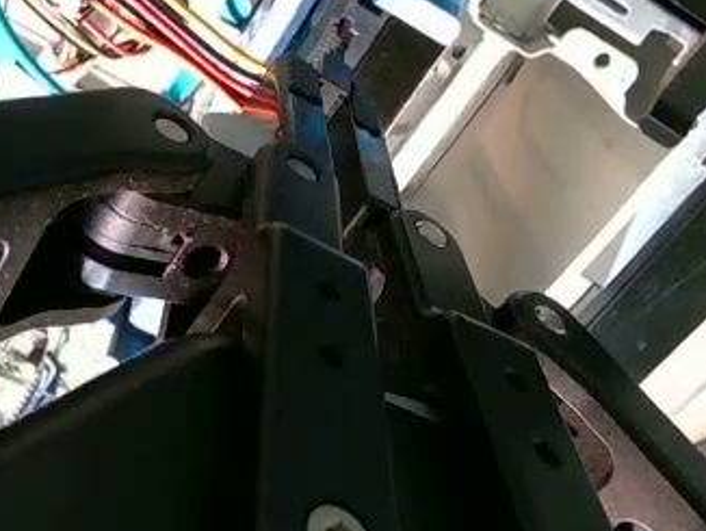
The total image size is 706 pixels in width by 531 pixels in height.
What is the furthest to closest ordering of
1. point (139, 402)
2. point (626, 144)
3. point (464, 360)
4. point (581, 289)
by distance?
point (626, 144)
point (581, 289)
point (464, 360)
point (139, 402)

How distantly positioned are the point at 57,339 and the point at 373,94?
246 mm

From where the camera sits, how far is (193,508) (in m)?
0.072

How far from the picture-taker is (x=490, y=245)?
274 mm

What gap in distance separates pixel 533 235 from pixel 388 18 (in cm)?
9.9

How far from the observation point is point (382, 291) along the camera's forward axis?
120mm

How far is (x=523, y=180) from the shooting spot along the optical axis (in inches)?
10.72

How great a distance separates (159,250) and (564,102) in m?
0.181

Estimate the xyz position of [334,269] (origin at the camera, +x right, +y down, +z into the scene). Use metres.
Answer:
(-0.002, 0.000, 0.099)

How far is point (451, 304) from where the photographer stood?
11.5 centimetres

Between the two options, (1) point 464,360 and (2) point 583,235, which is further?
(2) point 583,235

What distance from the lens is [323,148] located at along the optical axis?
5.14 inches

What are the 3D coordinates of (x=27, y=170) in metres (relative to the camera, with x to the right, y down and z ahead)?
(-0.035, -0.010, 0.088)

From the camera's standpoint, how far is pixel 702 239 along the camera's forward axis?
0.572ft

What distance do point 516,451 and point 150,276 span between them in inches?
2.02

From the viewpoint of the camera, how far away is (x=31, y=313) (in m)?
0.106

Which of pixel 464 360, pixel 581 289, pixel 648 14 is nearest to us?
pixel 464 360

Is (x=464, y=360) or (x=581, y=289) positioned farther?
(x=581, y=289)

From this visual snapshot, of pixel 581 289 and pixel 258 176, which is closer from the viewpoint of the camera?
pixel 258 176

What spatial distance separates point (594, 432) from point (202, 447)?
57mm

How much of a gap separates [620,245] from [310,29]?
0.077m

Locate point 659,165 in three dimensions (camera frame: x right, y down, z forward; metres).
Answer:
(0.060, -0.020, 0.174)

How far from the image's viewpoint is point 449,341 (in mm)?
102
